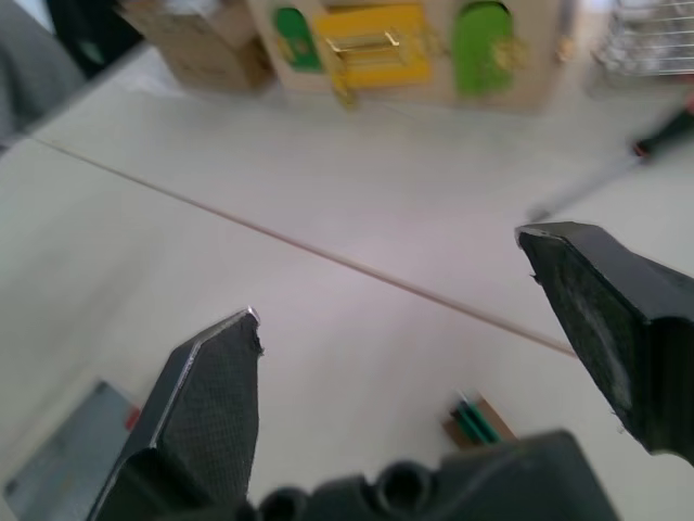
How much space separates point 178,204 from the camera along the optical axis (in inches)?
16.73

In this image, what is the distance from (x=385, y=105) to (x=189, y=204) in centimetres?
21.3

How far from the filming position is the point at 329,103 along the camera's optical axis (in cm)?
42.1

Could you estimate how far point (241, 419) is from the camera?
0.085 m

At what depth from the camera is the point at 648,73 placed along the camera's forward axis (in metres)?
0.342

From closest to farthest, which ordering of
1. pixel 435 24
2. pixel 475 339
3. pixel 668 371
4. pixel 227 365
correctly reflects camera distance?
pixel 668 371, pixel 227 365, pixel 475 339, pixel 435 24

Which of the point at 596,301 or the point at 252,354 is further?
the point at 252,354

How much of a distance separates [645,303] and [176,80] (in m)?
0.654

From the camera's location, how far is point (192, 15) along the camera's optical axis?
47.3 cm

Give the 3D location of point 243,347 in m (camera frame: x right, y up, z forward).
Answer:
(-0.024, -0.021, 0.098)

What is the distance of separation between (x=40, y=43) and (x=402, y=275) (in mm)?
950

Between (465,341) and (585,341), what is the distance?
17.5 centimetres

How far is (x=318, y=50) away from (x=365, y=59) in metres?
0.049

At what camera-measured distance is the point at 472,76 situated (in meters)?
0.364

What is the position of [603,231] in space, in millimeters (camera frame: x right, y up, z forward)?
(46, 4, 77)

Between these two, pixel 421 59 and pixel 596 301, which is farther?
pixel 421 59

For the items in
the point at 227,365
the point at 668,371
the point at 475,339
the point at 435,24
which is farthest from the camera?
the point at 435,24

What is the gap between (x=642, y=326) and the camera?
0.061 metres

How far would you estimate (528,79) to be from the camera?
348 mm

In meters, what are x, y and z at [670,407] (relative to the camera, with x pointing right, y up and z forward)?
(0.048, -0.023, 0.063)

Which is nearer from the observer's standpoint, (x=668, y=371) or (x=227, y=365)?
(x=668, y=371)

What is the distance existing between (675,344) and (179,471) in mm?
75

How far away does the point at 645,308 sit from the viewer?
2.38 inches
